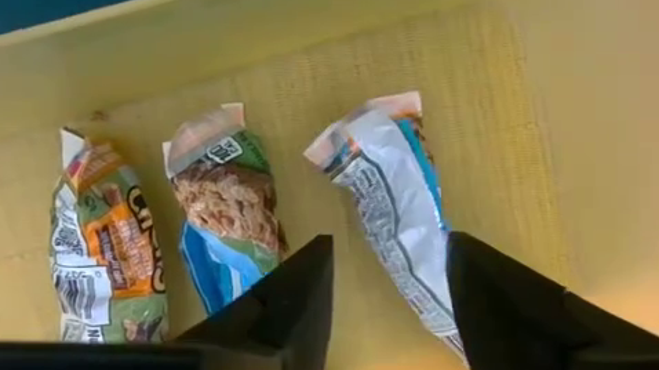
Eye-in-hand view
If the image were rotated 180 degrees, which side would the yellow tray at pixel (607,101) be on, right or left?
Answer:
left
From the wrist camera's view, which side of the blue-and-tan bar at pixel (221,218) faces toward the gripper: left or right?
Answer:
right
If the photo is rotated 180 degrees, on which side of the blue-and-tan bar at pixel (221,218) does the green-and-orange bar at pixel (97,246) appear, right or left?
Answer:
right
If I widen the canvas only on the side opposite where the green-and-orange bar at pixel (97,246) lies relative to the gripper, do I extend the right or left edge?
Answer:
right
